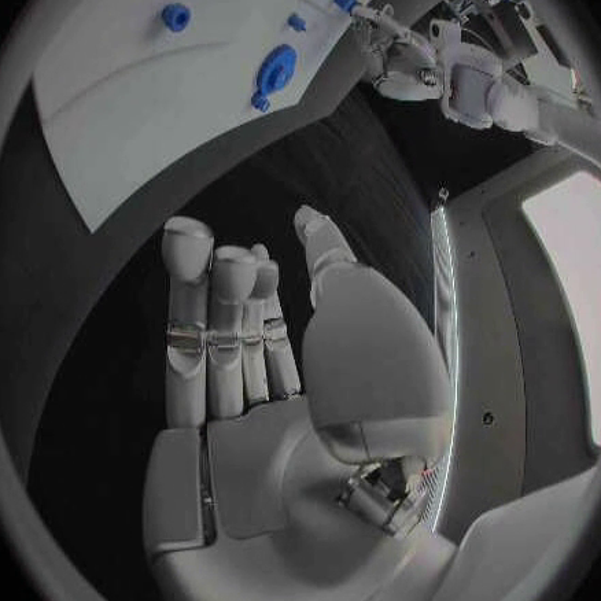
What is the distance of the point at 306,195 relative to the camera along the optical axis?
757mm

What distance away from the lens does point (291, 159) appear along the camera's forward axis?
29.50 inches

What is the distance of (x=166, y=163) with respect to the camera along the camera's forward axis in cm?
14.1

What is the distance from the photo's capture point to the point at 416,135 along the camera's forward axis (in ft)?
6.242

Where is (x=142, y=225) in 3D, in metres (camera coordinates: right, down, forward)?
(-0.203, -0.074, 0.177)

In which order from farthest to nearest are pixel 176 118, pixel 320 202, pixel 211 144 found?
pixel 320 202 → pixel 211 144 → pixel 176 118

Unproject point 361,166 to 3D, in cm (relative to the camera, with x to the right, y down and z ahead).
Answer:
(44.1, -76.8, 115.5)

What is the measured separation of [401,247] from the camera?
1.190 m

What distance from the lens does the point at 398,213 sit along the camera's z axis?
4.371 feet

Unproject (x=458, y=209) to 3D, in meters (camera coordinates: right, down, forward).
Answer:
(2.247, -1.007, 1.923)

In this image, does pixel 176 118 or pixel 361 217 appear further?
pixel 361 217

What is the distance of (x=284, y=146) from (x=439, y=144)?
2581mm

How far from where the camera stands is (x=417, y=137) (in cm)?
191.3

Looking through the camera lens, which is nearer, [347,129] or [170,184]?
[170,184]

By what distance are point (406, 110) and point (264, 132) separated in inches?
109.99

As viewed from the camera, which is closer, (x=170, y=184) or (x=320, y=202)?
(x=170, y=184)

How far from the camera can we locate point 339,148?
1044mm

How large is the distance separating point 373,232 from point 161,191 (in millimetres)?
1044

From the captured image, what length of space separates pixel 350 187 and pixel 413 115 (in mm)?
2117

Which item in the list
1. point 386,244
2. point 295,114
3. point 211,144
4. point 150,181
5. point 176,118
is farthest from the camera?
point 386,244

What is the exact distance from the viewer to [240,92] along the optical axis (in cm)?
15.3

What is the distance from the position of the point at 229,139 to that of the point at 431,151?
3.012m

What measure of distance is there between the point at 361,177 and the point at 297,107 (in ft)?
3.087
